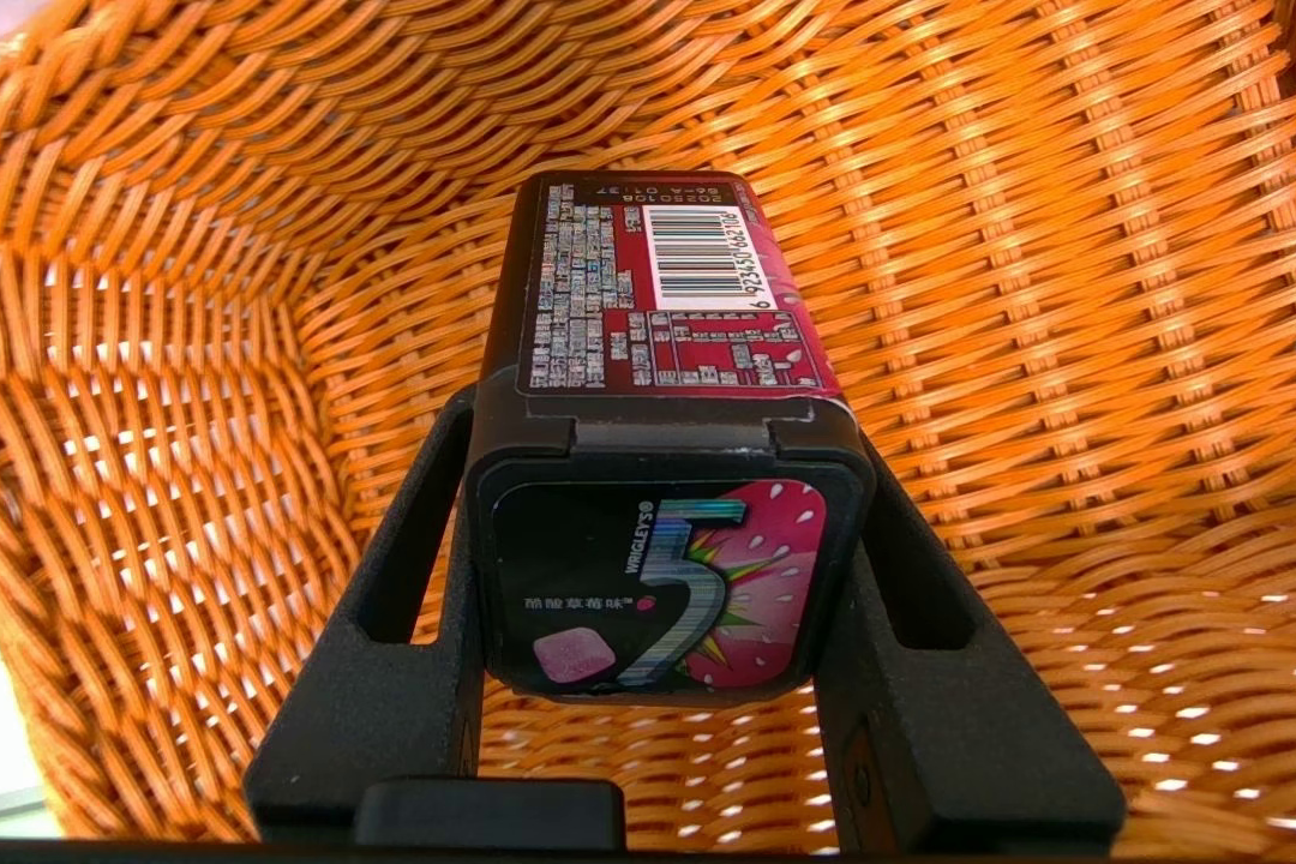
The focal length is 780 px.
With the gripper at the image centre, which of its sides is more likely to bump the brown basket at 205,181, right or left?
A: left
B: right
A: left
When adding a border on one side to centre the brown basket at 205,181, which side gets the border, right or left?
A: right
B: left
B: left
